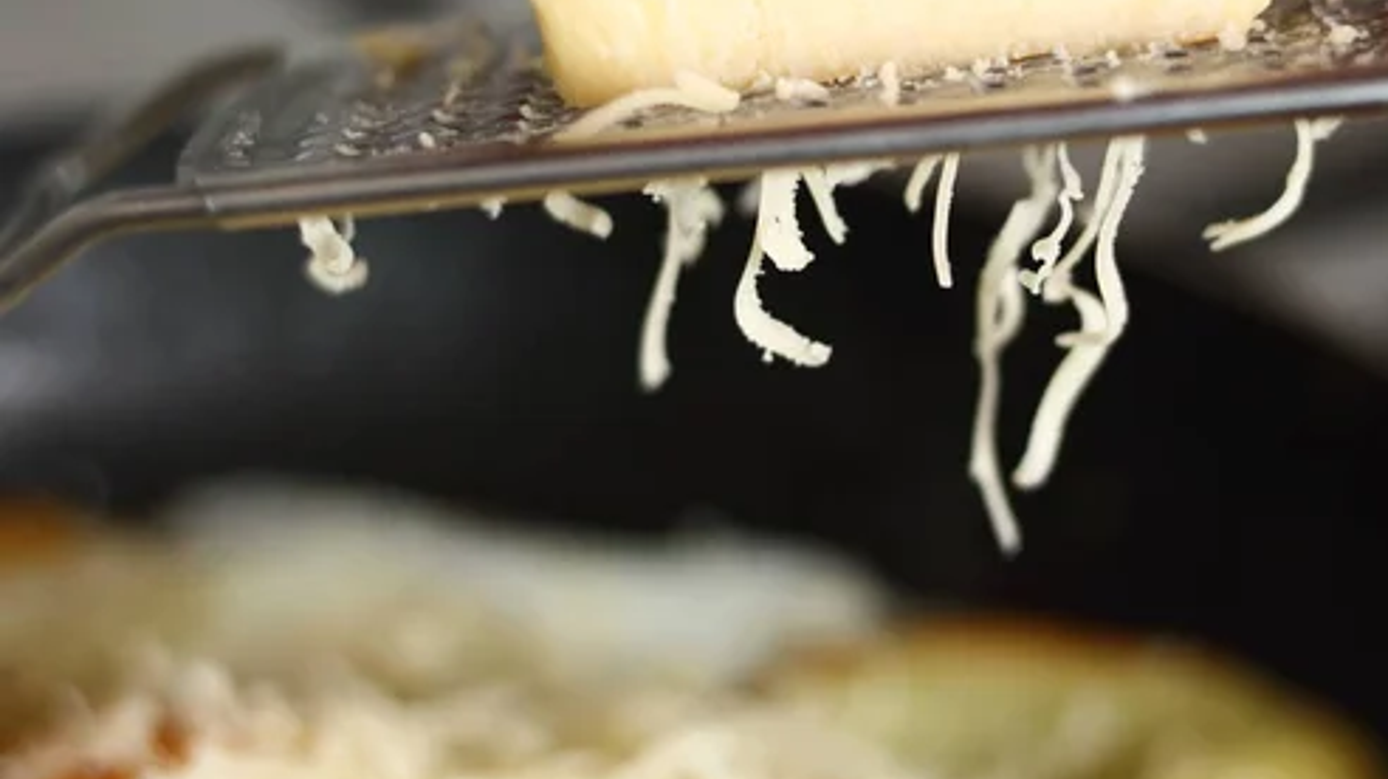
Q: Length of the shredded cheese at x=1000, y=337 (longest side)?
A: I make the shredded cheese at x=1000, y=337 about 3.0cm.
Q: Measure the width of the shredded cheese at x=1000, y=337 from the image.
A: Around 0.3cm across.
